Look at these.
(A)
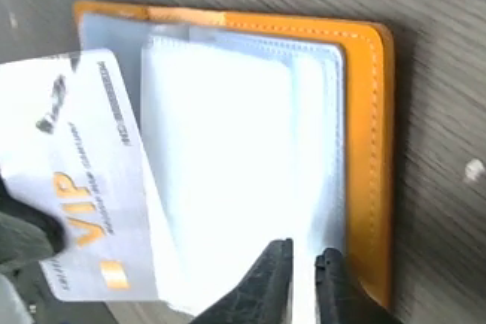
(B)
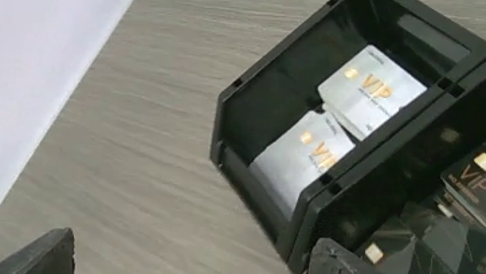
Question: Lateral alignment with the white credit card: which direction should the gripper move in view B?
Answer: right

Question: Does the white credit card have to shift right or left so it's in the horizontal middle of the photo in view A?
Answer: right

